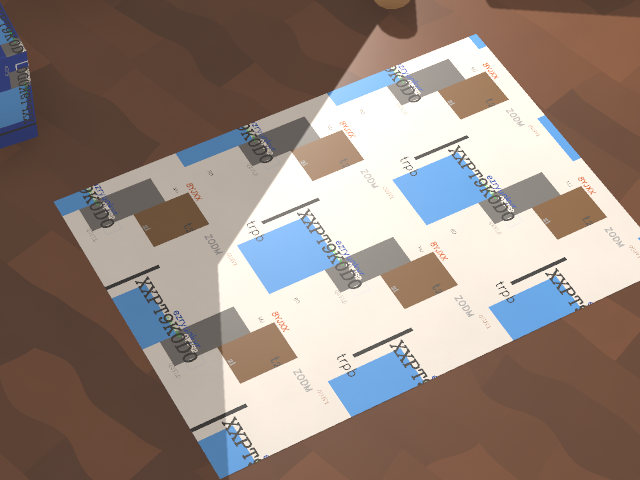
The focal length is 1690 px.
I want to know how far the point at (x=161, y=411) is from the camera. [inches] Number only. 35.8
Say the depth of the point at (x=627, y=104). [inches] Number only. 41.7
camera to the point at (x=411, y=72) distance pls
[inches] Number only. 42.0
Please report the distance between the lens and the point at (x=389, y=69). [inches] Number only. 42.1
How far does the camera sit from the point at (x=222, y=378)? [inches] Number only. 36.4
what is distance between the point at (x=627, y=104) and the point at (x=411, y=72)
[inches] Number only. 5.4
